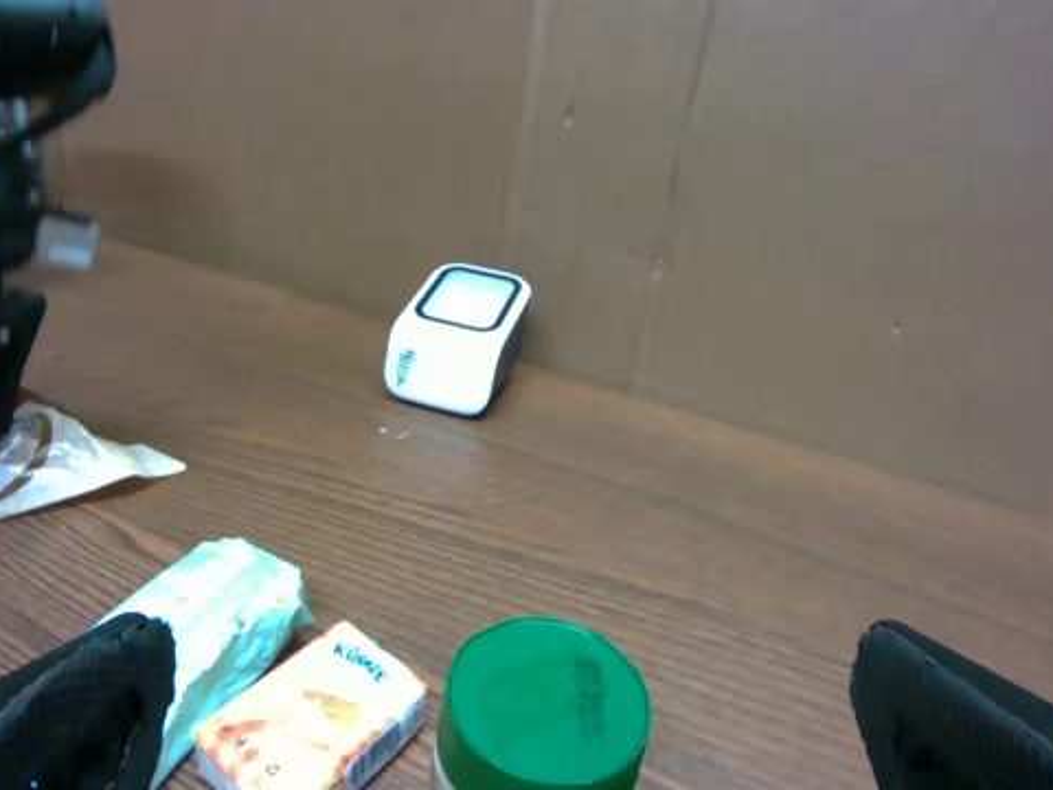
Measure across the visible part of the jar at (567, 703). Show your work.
Physical size ≈ 6.3 cm
Edges: (444, 703), (648, 703)
Size in the image = 648 - 444 = 204 px
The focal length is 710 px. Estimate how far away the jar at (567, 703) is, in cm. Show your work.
Depth = focal length * physical size / size in the image = 710 * 6.3 / 204 = 21.9 cm
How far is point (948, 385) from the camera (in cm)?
54.1
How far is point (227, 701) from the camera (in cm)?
29.0
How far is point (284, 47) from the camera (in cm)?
69.8
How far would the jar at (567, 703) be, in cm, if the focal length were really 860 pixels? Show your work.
Depth = focal length * physical size / size in the image = 860 * 6.3 / 204 = 26.6 cm
